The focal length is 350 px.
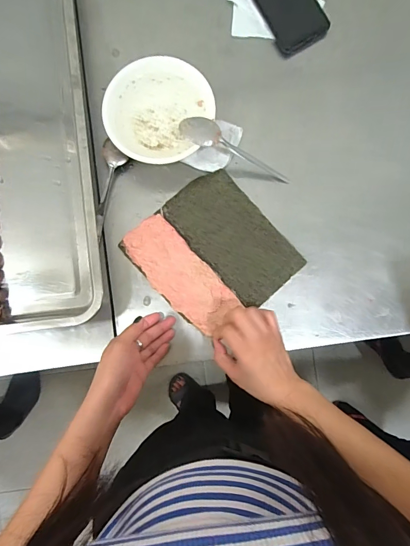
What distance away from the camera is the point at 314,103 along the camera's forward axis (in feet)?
1.77

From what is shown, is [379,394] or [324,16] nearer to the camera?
[324,16]

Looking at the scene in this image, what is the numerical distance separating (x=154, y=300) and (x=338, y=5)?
50.5 cm

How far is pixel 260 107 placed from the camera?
53.8cm

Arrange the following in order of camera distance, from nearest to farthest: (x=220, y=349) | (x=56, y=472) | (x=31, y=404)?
(x=56, y=472), (x=220, y=349), (x=31, y=404)

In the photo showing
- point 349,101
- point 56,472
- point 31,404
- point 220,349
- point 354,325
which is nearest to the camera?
point 56,472

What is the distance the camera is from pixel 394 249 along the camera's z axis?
524 mm

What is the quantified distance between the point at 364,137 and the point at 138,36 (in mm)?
363

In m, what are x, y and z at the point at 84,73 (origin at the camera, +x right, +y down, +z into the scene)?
(-0.178, -0.289, 0.545)

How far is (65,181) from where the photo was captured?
0.52 meters

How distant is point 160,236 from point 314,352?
0.93 m

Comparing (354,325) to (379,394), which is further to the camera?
(379,394)

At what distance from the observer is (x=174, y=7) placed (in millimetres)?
565

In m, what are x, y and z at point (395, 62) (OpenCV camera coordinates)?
(0.271, -0.297, 0.551)

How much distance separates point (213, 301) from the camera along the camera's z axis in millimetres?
479

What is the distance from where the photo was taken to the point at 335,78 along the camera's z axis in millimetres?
547

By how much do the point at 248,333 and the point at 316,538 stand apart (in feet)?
0.84

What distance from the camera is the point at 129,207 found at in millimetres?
512

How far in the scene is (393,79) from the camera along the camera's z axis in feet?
1.80

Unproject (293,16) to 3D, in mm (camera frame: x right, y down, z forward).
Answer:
(127, -367, 558)

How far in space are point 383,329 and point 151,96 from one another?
1.479 feet

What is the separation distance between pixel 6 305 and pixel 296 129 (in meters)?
0.49

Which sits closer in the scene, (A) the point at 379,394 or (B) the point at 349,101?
(B) the point at 349,101
